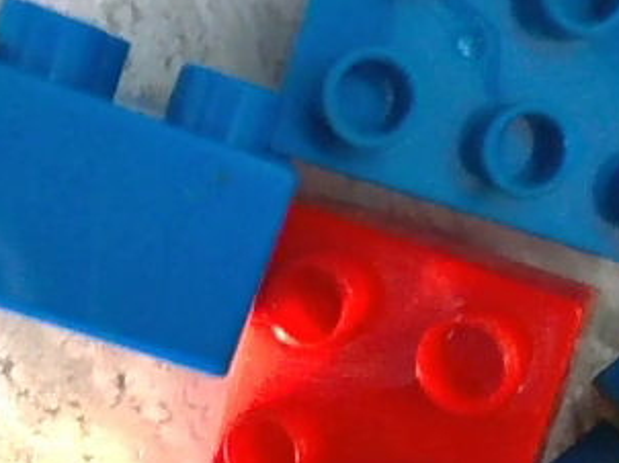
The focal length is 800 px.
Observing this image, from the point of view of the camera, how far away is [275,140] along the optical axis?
0.08 meters

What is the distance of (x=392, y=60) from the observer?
7.4 centimetres

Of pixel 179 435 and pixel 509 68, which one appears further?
pixel 179 435

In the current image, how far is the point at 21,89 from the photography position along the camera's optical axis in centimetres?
6.3

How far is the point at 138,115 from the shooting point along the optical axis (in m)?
0.06

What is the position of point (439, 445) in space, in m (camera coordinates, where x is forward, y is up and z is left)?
(0.076, -0.021, -0.013)

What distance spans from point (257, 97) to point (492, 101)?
2.4 centimetres

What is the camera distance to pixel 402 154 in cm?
7.9

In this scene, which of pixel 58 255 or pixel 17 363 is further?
pixel 17 363

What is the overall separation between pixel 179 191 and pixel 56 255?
0.037 ft

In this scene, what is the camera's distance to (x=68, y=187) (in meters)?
0.06

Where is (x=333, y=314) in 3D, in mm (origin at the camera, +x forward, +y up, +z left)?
(78, -8, -2)

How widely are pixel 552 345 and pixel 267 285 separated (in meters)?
0.03

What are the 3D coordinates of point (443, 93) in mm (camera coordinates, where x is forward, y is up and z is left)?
(78, 13, -13)

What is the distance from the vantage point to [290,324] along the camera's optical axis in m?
0.08

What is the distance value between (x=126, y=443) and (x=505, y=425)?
50 millimetres

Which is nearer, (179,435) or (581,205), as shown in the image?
(581,205)

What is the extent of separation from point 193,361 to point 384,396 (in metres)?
0.02

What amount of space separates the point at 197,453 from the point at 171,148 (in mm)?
52

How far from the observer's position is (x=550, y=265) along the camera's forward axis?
102 mm

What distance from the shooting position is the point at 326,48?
77 millimetres
